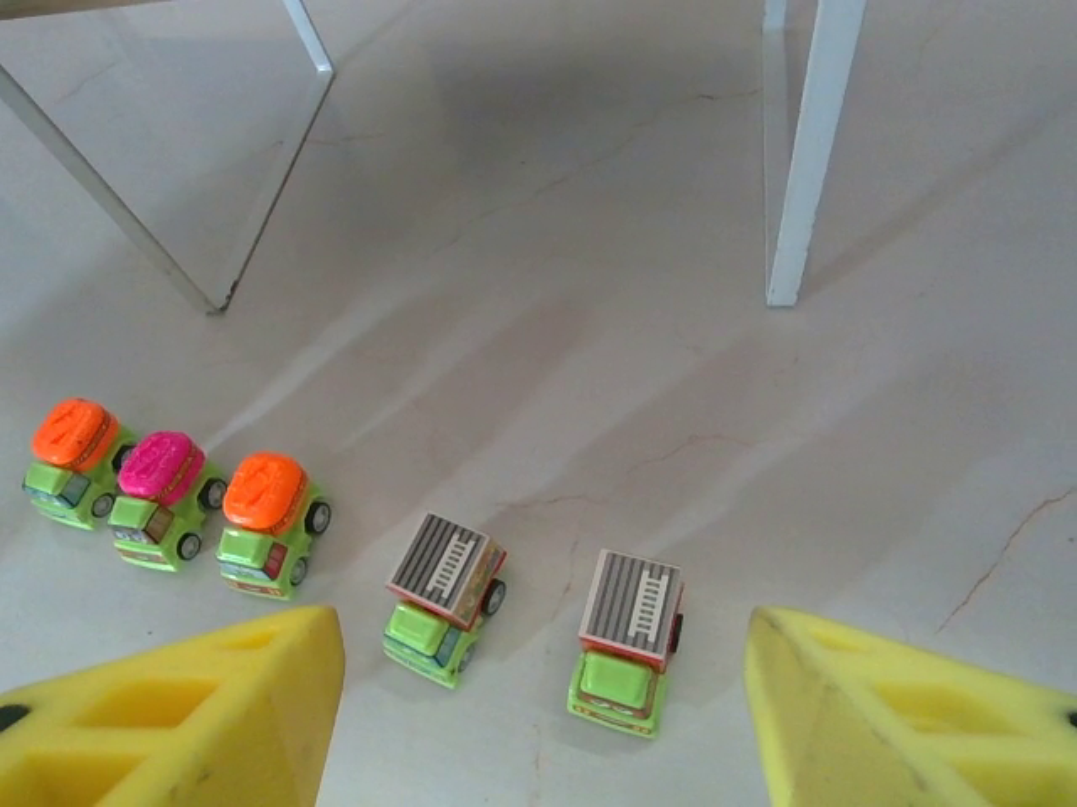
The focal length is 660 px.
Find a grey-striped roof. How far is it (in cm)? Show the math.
Pixel: (630, 612)
Edges: (621, 646), (643, 558)
Size in pixels = √((643 - 621)² + (646 - 558)²) = 91 px
Real size ≈ 2.7 cm
Depth = focal length · real size / size in pixels = 660 · 2.7 / 91 = 19.6 cm
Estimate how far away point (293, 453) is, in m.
0.292
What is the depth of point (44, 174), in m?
0.441
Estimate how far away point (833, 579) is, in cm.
22.6
